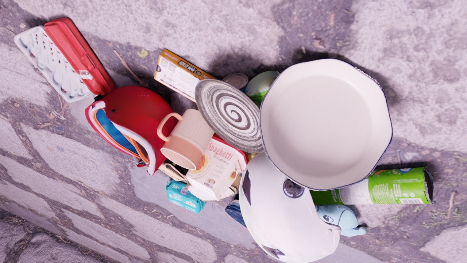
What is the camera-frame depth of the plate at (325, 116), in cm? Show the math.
Edges: (259, 124), (391, 124)
True span across the view ≈ 21.0 cm
Span in pixels = 391 - 259 = 132 px
Focal length ≈ 330 px
Depth = focal length · true span / span in pixels = 330 · 21.0 / 132 = 52.5 cm
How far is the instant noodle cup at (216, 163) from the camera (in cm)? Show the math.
Edges: (233, 147), (200, 199)
True span across the view ≈ 14.4 cm
Span in pixels = √((233 - 200)² + (199 - 147)²) = 62 px
Depth = focal length · true span / span in pixels = 330 · 14.4 / 62 = 76.6 cm
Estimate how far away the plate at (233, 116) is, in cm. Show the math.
Edges: (197, 83), (264, 150)
True span across the view ≈ 17.8 cm
Span in pixels = √((264 - 197)² + (150 - 83)²) = 95 px
Depth = focal length · true span / span in pixels = 330 · 17.8 / 95 = 61.8 cm
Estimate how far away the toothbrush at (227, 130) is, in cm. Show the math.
Edges: (199, 111), (259, 111)
True span across the view ≈ 13.4 cm
Span in pixels = 259 - 199 = 60 px
Depth = focal length · true span / span in pixels = 330 · 13.4 / 60 = 73.7 cm
